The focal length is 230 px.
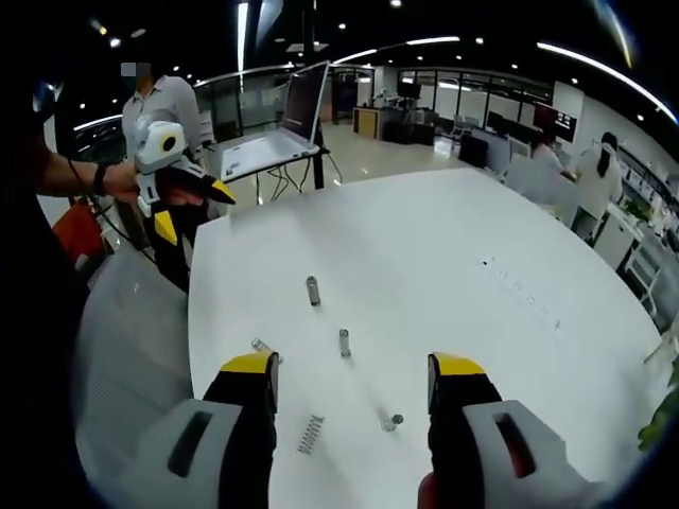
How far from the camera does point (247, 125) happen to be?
4720 millimetres

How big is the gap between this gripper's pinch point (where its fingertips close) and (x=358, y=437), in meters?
0.161

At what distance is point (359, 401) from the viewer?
23.5 centimetres

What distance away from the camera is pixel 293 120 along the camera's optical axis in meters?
0.609

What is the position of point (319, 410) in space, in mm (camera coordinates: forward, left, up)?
(225, 34, -183)

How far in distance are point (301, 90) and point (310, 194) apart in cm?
33.7

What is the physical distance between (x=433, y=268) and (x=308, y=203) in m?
0.384

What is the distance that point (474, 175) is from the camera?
86.7 centimetres

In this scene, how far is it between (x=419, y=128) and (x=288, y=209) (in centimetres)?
485.8

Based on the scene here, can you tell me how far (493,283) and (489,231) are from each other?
205mm

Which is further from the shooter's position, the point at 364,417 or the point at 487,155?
the point at 487,155

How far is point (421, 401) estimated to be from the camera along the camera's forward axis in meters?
0.230

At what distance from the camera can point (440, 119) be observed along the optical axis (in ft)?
14.012

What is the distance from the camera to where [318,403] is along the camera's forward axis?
0.232 metres

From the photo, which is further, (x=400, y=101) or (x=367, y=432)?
(x=400, y=101)

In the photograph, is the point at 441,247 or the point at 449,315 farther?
the point at 441,247

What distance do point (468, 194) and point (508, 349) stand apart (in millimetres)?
584

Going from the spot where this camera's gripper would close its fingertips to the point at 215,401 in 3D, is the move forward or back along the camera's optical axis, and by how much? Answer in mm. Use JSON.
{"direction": "back", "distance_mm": 67}

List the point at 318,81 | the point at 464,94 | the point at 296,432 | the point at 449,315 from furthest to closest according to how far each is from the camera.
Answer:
the point at 464,94
the point at 318,81
the point at 449,315
the point at 296,432

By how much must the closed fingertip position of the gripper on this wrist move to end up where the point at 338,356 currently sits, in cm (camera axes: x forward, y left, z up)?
(15.7, 1.6, -7.0)

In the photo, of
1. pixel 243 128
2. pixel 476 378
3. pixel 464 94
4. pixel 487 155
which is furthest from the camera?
pixel 243 128

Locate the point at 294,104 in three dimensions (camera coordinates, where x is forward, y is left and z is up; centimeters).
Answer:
(58.5, 17.4, 50.0)

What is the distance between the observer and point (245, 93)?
13.877 ft

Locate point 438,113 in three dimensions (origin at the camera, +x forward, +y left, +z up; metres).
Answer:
(4.308, -2.196, 3.534)

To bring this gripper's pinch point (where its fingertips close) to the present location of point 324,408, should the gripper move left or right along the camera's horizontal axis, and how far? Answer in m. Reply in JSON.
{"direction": "left", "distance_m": 0.033}

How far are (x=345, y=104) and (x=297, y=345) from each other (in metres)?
6.135

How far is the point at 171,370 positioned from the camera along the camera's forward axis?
241 mm
